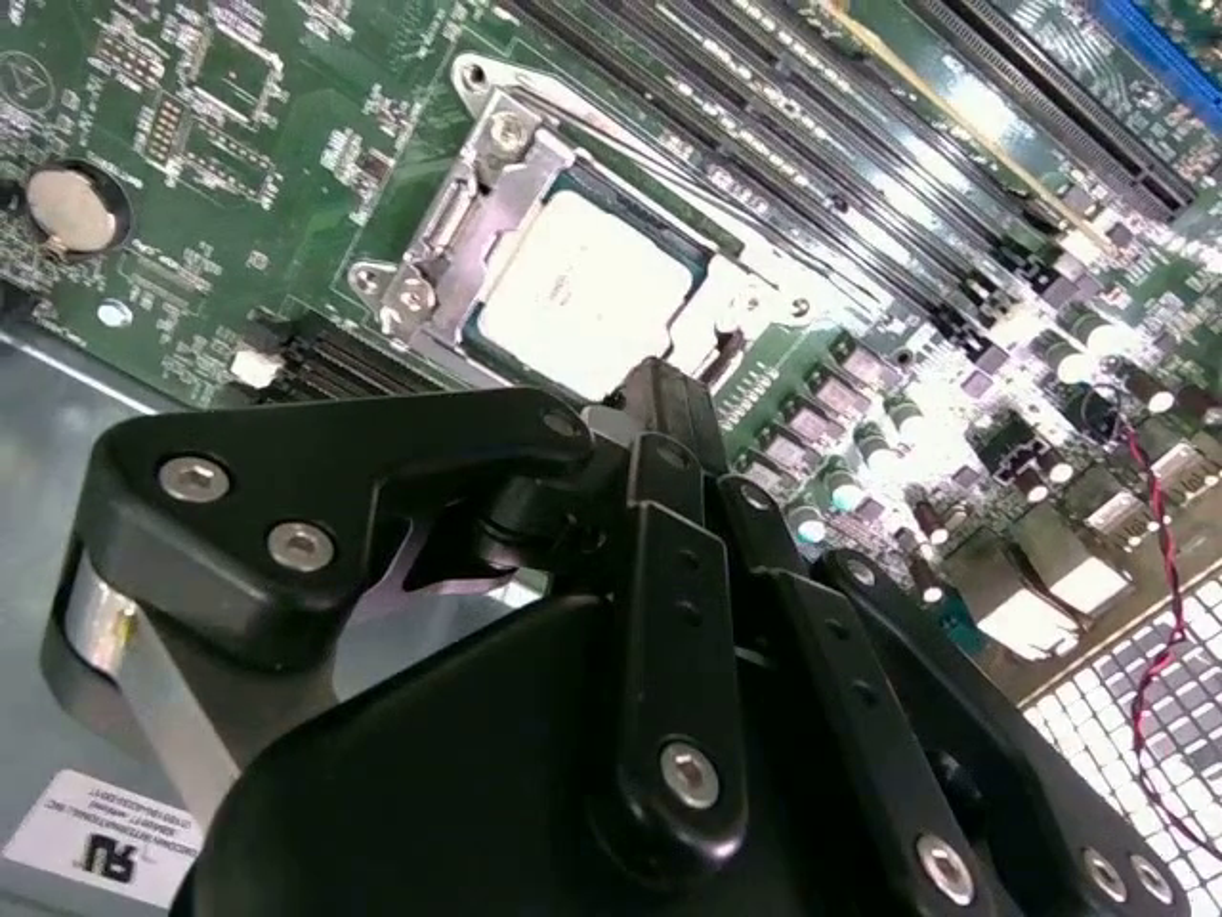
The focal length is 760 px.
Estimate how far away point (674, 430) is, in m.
0.139
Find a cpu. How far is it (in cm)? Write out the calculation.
Position in the image: (571, 289)
Endpoints: (540, 375), (632, 227)
Size in pixels = √((632 − 540)² + (375 − 227)²) = 174 px
Actual size ≈ 4.4 cm
Distance = focal length × actual size / size in pixels = 760 × 4.4 / 174 = 19.2 cm
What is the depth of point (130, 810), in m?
0.136
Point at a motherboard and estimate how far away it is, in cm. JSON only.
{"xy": [209, 134], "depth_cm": 17.6}
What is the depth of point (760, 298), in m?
0.189
